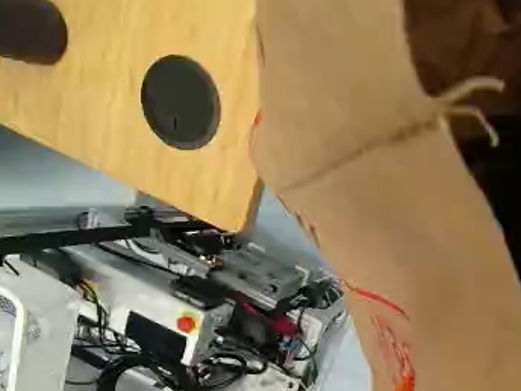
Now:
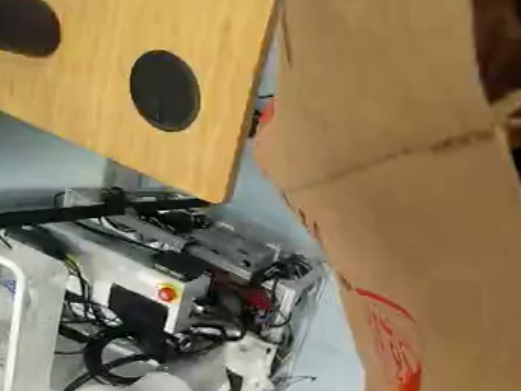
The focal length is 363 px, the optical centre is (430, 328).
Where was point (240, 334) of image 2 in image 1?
[261, 366]
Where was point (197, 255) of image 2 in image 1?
[221, 281]
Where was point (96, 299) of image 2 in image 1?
[113, 327]
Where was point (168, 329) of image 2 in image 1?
[185, 361]
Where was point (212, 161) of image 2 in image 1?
[232, 183]
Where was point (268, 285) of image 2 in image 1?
[294, 315]
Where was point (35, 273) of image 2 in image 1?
[37, 305]
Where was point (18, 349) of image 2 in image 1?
[18, 387]
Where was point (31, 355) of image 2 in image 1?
[38, 389]
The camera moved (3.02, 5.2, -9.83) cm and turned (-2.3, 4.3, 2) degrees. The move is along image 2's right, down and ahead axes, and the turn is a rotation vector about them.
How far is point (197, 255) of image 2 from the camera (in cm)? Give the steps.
Match in image 1: (221, 281)
Lens distortion: small
With the camera's turn undone = (221, 281) rotated by (2.3, -4.3, -2) degrees = (180, 272)
Parallax in x = 180 − 197 = -17 px
Pixels from centre = 180 − 430 = -250 px
Depth = (focal length × move right − pixels from centre × move ahead) ÷ parallax = (363 × 3.02 − (-250) × (-9.83)) ÷ (-17) = (1096.26 − 2457.5) ÷ (-17) = -1361.24 ÷ (-17) = 80.1 cm
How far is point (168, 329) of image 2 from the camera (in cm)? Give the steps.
Match in image 1: (185, 361)
Lens distortion: small
With the camera's turn undone = (185, 361) rotated by (2.3, -4.3, -2) degrees = (145, 357)
Parallax in y = 357 − 329 = 28 px
Pixels from centre = 357 − 328 = 29 px
Depth = (focal length × move down − pixels from centre × move ahead) ÷ parallax = (363 × 5.2 − 29 × (-9.83)) ÷ 28 = (1887.6 − (-285.07)) ÷ 28 = 2172.67 ÷ 28 = 77.6 cm
